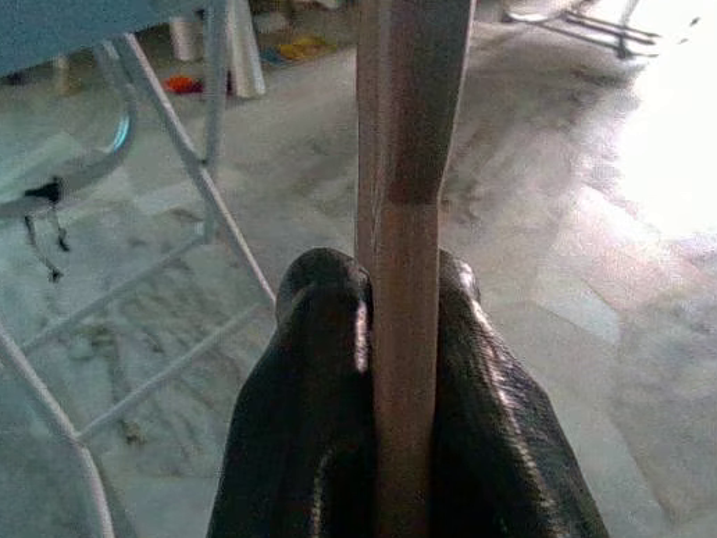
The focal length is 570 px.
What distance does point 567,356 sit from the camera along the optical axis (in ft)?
2.952

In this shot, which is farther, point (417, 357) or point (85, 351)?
point (85, 351)

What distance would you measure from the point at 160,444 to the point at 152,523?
11.4 centimetres

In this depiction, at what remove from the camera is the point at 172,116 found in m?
0.720

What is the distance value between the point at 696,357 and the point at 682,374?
0.044m

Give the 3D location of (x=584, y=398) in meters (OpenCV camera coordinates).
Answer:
(0.330, 0.189, 0.849)

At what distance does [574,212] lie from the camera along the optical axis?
1140mm

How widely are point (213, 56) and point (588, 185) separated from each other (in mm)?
881

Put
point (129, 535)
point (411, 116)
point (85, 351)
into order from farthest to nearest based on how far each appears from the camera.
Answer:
1. point (85, 351)
2. point (129, 535)
3. point (411, 116)

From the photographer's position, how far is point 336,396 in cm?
6.0

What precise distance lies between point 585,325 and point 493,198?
358 mm

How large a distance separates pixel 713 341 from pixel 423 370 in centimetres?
101.1

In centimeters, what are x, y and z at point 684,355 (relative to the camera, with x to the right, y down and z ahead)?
(50.0, 13.2, 89.0)

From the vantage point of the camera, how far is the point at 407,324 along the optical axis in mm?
61

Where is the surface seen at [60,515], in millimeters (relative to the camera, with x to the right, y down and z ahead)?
(-413, 340, 784)

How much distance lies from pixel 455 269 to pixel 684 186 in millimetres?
1287

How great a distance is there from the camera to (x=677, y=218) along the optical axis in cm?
110.7

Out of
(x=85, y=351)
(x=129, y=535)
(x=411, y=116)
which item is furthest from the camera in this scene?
(x=85, y=351)

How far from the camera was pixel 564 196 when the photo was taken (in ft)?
3.865

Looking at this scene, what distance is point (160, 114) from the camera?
0.712 metres

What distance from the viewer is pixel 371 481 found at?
6.0 cm

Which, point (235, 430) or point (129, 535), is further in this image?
point (129, 535)
